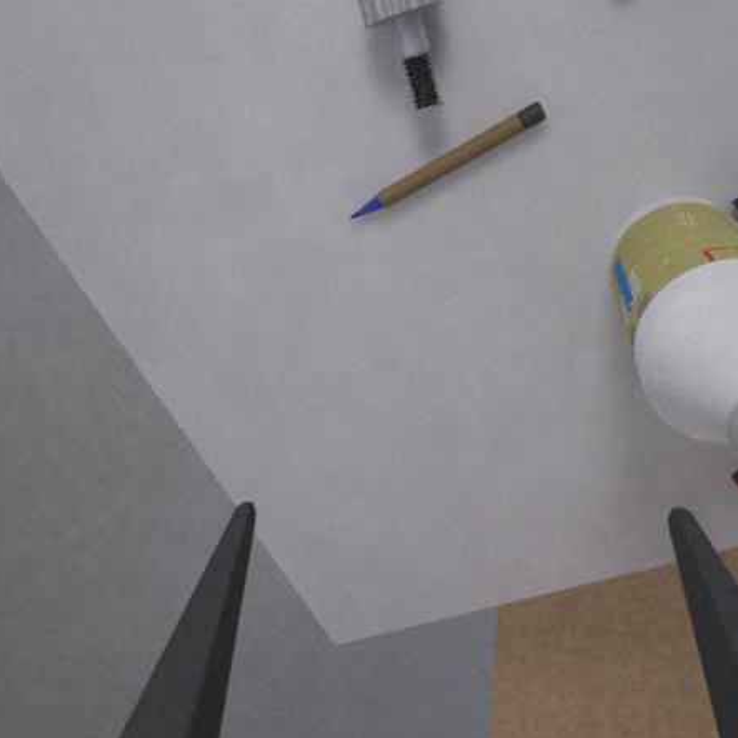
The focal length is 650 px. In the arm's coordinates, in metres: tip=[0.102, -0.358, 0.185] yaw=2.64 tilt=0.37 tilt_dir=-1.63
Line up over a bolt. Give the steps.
Bolt: at (407, 27)
Spot straight below the gripper: (511, 202)
Error right in the picture ≈ -0.053 m
Error up in the picture ≈ 0.084 m
Picture right, in the arm's axes = (cos(yaw), sin(yaw)) = (cos(2.64), sin(2.64)) = (-0.877, 0.481)
Picture up, in the arm's axes = (-sin(yaw), cos(yaw)) = (-0.481, -0.877)
Move = error right × picture right + error up × picture up = -0.053 × (-0.877, 0.481) + 0.084 × (-0.481, -0.877) = (0.006, -0.099) m
Target = tip + move = (0.102, -0.358) + (0.006, -0.099) = (0.108, -0.457) m
Distance to move = √(0.006² + (-0.099)²) = 0.099 m
Lined up to begin with (within 0.02 m)? 0.099 ≥ 0.02, so no
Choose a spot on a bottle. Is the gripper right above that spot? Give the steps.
Bottle: at (730, 342)
Spot straight below the gripper: (511, 202)
Error right in the picture ≈ 0.078 m
Error up in the picture ≈ -0.009 m
Picture right, in the arm's axes = (cos(yaw), sin(yaw)) = (cos(2.64), sin(2.64)) = (-0.877, 0.481)
Picture up, in the arm's axes = (-sin(yaw), cos(yaw)) = (-0.481, -0.877)
Move = error right × picture right + error up × picture up = 0.078 × (-0.877, 0.481) + (-0.009) × (-0.481, -0.877) = (-0.064, 0.045) m
Target = tip + move = (0.102, -0.358) + (-0.064, 0.045) = (0.038, -0.313) m
Distance to move = √((-0.064)² + 0.045²) = 0.078 m
Lined up (within 0.02 m)? 0.078 ≥ 0.02, so no
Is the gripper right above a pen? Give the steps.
Pen: at (455, 159)
Spot straight below the gripper: (511, 202)
Error right in the picture ≈ -0.030 m
Error up in the picture ≈ 0.023 m
Picture right, in the arm's axes = (cos(yaw), sin(yaw)) = (cos(2.64), sin(2.64)) = (-0.877, 0.481)
Picture up, in the arm's axes = (-sin(yaw), cos(yaw)) = (-0.481, -0.877)
Move = error right × picture right + error up × picture up = -0.030 × (-0.877, 0.481) + 0.023 × (-0.481, -0.877) = (0.015, -0.035) m
Target = tip + move = (0.102, -0.358) + (0.015, -0.035) = (0.117, -0.393) m
Distance to move = √(0.015² + (-0.035)²) = 0.038 m
Lined up (within 0.02 m)? 0.038 ≥ 0.02, so no
